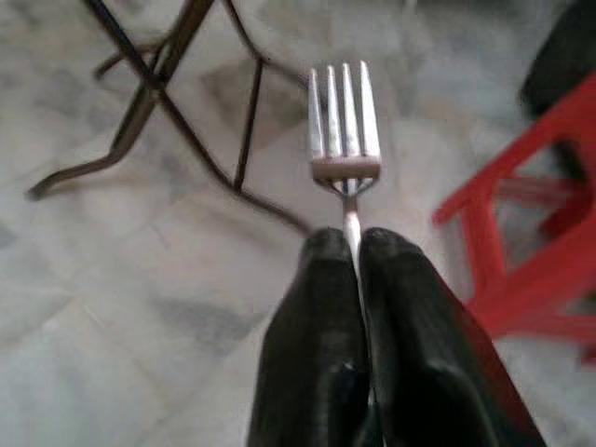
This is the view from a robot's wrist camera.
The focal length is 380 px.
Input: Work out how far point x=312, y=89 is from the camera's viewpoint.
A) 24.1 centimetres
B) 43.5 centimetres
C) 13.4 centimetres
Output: C)
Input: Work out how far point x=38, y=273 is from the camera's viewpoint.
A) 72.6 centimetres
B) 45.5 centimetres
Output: A)
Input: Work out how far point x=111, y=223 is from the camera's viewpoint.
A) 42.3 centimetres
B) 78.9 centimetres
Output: B)
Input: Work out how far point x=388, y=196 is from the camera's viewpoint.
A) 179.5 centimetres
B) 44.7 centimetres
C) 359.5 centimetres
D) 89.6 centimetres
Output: D)
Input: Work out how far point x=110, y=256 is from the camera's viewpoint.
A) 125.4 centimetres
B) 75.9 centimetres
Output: B)
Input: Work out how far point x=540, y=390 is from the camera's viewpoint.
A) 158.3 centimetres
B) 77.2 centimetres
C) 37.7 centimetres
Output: B)
